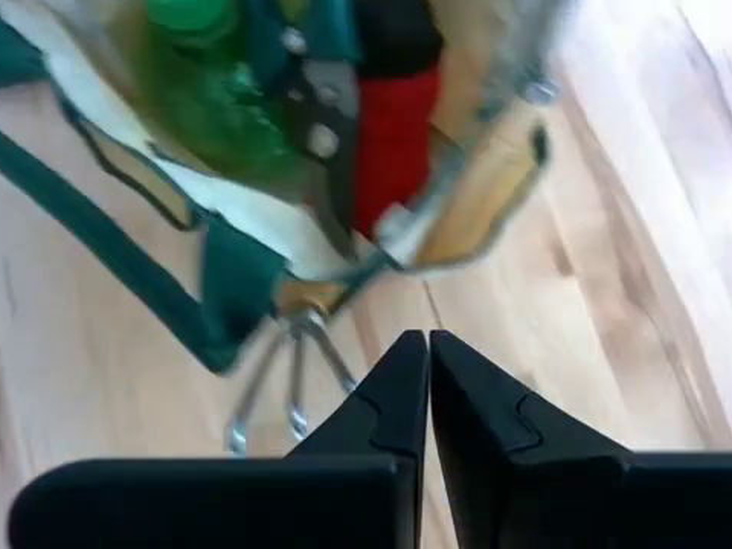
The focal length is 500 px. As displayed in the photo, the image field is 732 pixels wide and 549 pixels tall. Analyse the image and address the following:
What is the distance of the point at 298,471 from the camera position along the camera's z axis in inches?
1.34

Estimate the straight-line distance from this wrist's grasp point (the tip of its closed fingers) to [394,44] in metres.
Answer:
0.117

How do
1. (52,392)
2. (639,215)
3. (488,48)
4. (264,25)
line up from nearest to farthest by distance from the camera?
(488,48) → (264,25) → (52,392) → (639,215)

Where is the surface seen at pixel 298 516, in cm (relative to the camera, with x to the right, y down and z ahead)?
(-0.5, 1.7, 3.4)

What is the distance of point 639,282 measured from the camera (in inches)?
11.33

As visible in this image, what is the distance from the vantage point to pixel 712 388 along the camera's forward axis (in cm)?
27.9

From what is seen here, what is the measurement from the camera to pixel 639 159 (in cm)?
30.1

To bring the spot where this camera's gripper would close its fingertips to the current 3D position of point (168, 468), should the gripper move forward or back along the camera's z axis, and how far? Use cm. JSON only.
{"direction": "back", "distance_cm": 7.4}

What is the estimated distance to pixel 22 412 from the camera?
257mm

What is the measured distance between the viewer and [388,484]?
0.034 metres

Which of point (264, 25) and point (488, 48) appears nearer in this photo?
point (488, 48)

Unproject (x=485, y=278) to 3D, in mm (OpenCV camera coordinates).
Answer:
(69, 2, 283)

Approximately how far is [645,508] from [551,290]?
10.41 inches

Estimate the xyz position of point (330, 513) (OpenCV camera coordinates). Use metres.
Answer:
(-0.002, 0.017, 0.034)

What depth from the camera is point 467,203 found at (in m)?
0.175

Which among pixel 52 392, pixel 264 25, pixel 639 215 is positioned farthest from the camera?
pixel 639 215

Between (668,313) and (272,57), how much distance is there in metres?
0.259

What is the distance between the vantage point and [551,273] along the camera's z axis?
0.286 meters

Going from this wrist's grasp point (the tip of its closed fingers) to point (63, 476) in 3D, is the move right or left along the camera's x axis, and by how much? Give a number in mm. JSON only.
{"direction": "left", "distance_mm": 36}

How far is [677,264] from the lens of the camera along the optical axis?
29.1 cm

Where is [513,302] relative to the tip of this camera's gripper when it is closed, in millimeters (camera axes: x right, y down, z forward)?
(69, -2, 173)

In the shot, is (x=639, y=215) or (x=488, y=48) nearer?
(x=488, y=48)

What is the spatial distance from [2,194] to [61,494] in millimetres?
304

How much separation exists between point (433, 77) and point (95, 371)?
8.73 inches

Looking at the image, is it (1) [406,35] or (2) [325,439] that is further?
(1) [406,35]

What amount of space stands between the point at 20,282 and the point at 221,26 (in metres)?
0.178

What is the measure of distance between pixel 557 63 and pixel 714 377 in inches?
8.47
